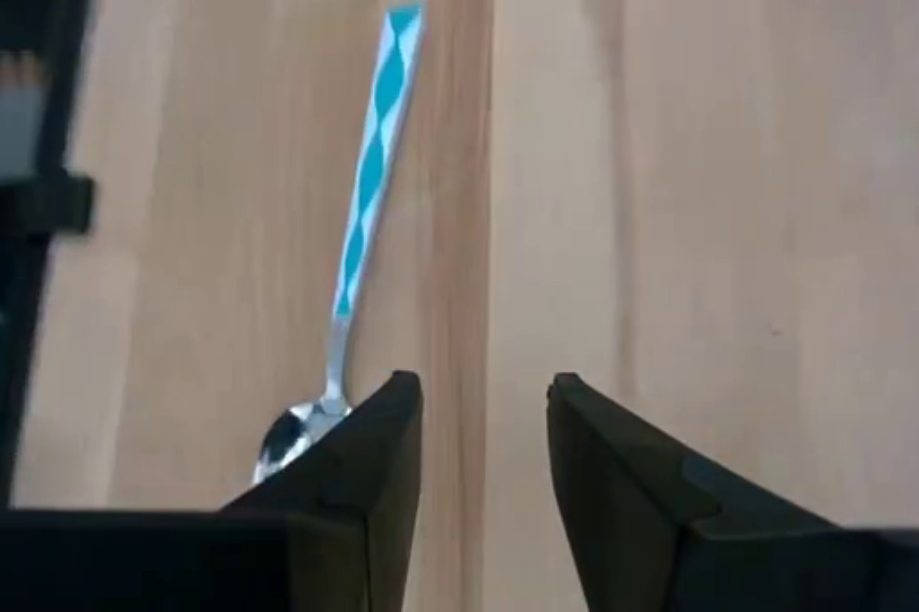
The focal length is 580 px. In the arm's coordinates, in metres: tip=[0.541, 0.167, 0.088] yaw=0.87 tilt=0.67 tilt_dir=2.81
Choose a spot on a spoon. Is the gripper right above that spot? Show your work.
Spoon: pixel (310, 417)
Where the gripper would land: (536, 414)
Error right in the image ≈ -0.076 m
Error up in the image ≈ 0.000 m
Image right, in the arm's axes = (cos(yaw), sin(yaw)) = (cos(0.87), sin(0.87)) = (0.645, 0.764)
Image up, in the arm's axes = (-sin(yaw), cos(yaw)) = (-0.764, 0.645)
Move = error right · image right + error up · image up = -0.076 · (0.645, 0.764) + 0.000 · (-0.764, 0.645) = (-0.049, -0.058) m
Goal = tip + move = (0.541, 0.167) + (-0.049, -0.058) = (0.492, 0.109) m
Distance to move = √((-0.049)² + (-0.058)²) = 0.076 m
Lined up (within 0.02 m)? 0.076 ≥ 0.02, so no
